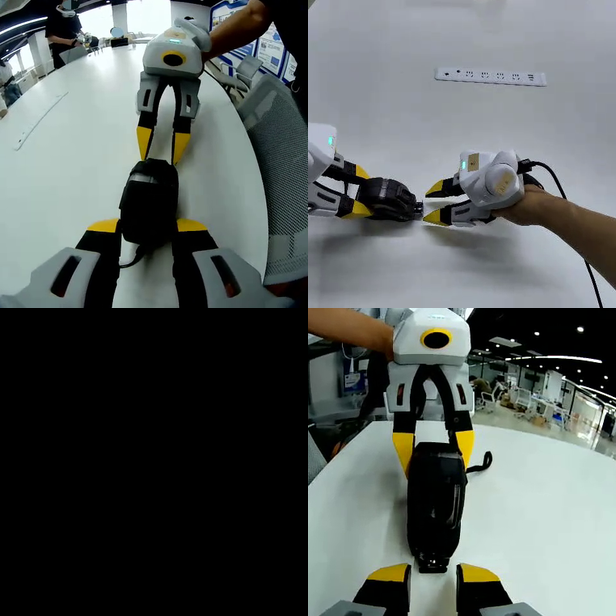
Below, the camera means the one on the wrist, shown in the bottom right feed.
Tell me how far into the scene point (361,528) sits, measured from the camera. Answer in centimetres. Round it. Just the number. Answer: 15
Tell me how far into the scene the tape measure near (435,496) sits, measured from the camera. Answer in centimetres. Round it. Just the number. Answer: 12
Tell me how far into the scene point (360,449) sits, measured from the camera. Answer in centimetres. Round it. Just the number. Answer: 30
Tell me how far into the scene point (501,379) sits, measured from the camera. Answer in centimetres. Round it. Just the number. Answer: 487
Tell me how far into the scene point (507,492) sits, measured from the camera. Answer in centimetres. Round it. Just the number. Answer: 24
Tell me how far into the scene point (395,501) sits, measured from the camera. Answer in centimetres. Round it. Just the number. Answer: 19
